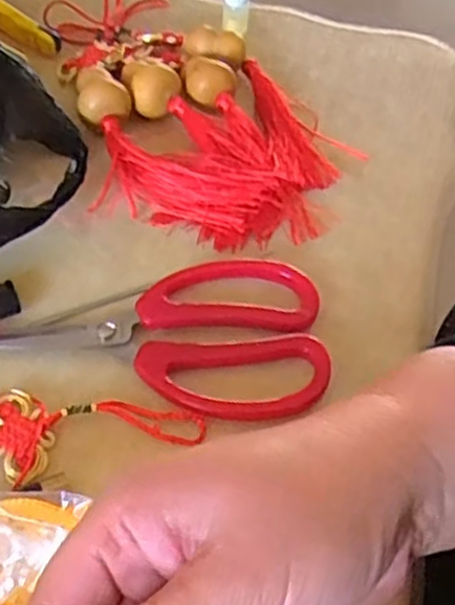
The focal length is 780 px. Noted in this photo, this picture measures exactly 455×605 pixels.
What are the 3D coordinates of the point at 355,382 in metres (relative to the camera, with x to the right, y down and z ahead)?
(0.067, 0.042, 0.404)

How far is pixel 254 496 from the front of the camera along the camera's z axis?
0.214 metres

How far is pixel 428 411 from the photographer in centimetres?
23.9

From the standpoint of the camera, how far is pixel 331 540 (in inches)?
8.17

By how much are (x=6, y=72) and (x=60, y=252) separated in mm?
130

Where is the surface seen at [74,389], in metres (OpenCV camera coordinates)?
(-0.079, 0.045, 0.400)

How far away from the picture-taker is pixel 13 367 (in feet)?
1.322

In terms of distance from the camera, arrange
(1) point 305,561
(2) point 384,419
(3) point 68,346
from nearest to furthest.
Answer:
(1) point 305,561 < (2) point 384,419 < (3) point 68,346

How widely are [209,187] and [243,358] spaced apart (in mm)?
119

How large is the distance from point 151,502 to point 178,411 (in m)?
0.166

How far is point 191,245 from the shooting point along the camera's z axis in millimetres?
460

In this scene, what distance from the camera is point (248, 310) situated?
424 mm

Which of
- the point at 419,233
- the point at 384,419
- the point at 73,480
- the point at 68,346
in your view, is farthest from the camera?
the point at 419,233

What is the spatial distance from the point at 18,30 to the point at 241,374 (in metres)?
0.318

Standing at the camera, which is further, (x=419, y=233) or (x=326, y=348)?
(x=419, y=233)

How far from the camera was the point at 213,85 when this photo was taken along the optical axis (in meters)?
0.511

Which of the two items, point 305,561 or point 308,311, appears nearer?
point 305,561

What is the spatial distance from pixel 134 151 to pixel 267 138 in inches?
3.47

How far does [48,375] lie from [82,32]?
11.46 inches

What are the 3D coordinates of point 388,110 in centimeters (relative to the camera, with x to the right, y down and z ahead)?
(11.2, -13.4, 55.1)

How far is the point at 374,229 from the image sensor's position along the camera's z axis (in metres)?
0.480

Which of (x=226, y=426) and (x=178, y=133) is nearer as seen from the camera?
(x=226, y=426)

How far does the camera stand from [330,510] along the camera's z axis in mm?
211
